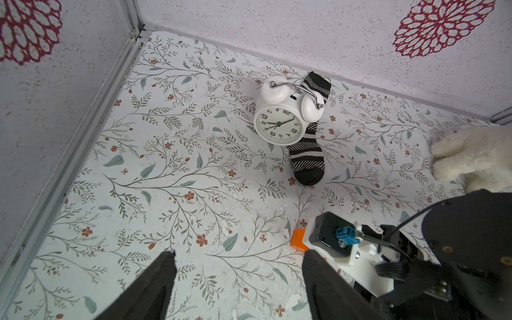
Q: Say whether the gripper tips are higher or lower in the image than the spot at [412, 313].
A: higher
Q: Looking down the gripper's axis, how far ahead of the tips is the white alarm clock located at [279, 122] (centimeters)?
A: 27.4 centimeters
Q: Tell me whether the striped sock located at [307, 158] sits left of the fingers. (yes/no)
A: no
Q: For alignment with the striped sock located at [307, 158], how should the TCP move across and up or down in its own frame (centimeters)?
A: right by 13.8 centimeters, down by 8.5 centimeters
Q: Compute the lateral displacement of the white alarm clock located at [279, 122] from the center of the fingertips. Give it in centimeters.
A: right by 6.9 centimeters
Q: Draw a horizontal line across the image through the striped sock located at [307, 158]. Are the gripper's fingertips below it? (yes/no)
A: yes
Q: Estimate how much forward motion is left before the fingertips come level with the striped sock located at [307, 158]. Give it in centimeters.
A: 28.3 centimeters
